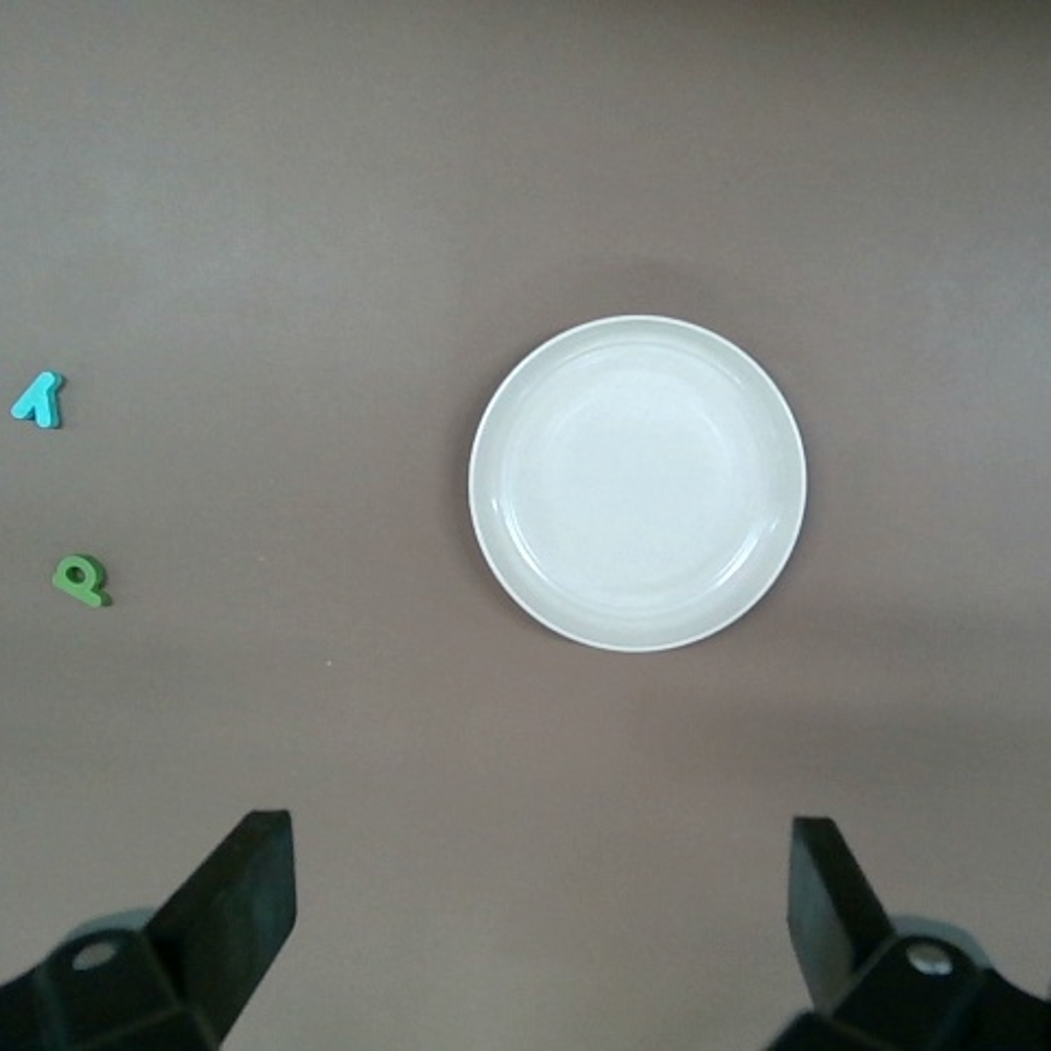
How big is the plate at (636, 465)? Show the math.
True span ≈ 20.1 cm
Opposite edges: (637, 316), (637, 651)
Span in the image = 651 - 316 = 335 px
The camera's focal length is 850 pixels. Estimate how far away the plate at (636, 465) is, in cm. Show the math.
Depth = focal length × true span / span in the image = 850 × 20.1 / 335 = 51.0 cm
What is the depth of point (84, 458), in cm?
51.0
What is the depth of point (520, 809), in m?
0.551
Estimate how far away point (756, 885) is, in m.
0.562
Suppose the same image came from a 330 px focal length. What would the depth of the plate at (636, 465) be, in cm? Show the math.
Depth = focal length × true span / span in the image = 330 × 20.1 / 335 = 19.8 cm
